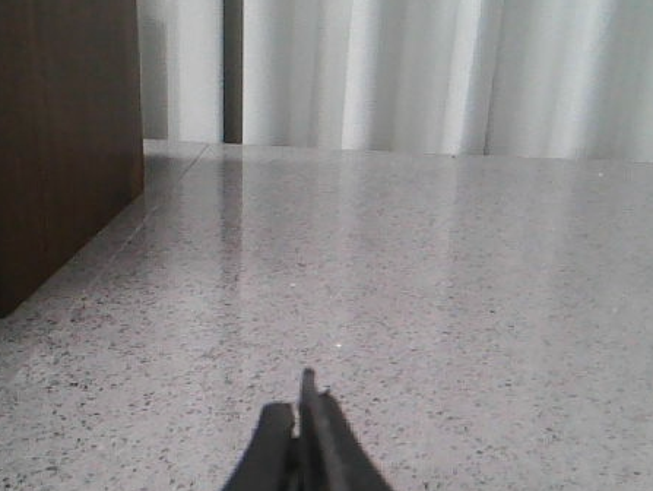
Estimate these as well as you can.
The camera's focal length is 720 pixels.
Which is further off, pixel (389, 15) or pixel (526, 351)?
pixel (389, 15)
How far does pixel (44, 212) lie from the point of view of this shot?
41.2 cm
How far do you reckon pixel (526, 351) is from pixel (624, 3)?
50.2 cm
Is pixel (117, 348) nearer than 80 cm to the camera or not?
yes
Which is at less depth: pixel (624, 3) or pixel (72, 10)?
pixel (72, 10)
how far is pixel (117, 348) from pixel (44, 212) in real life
11.1 cm
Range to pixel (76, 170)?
45.6 cm
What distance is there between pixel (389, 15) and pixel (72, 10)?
38.5 cm
